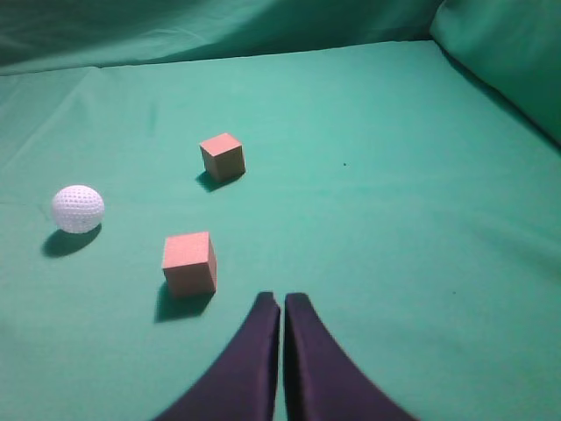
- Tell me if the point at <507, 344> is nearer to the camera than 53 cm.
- Yep.
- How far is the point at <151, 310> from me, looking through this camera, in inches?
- About 11.4 in from the camera.
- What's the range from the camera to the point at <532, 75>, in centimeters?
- It's 42.8 cm away.
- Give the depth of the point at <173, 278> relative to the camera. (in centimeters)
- I'd say 28.3 cm.
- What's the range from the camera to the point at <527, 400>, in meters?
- I'd estimate 0.217 m.
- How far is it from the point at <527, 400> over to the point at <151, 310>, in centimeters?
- Around 22.5 cm.
